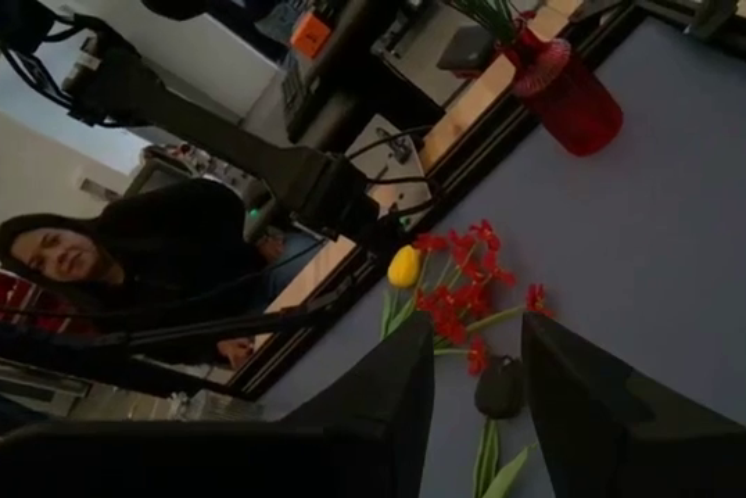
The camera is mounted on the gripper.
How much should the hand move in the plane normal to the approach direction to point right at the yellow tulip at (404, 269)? 1.8 inches left and 5.2 inches down
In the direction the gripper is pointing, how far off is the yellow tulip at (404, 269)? 13.9 inches
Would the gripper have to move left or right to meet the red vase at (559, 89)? right
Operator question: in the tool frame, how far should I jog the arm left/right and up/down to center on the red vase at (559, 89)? 3.3 inches right and 2.0 inches up
